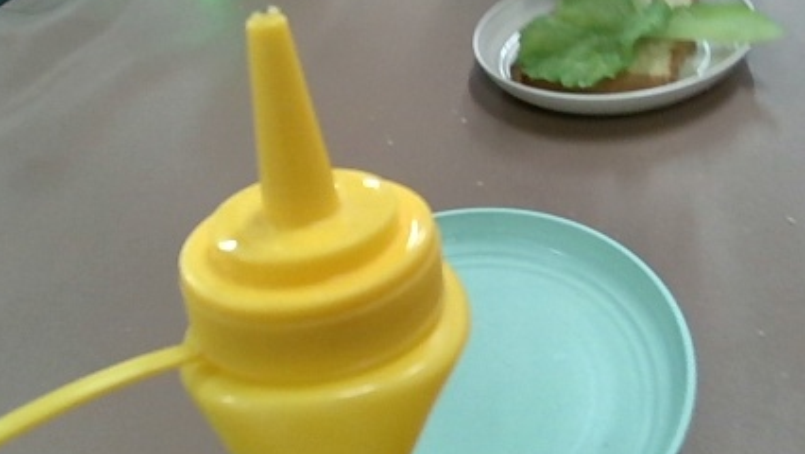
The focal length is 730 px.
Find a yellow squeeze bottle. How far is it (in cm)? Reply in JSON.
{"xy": [325, 301], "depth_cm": 9.5}
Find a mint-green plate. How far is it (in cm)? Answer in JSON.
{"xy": [556, 428], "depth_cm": 30.9}
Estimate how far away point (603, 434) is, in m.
0.301
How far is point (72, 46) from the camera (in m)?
0.757
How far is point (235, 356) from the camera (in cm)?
9.8
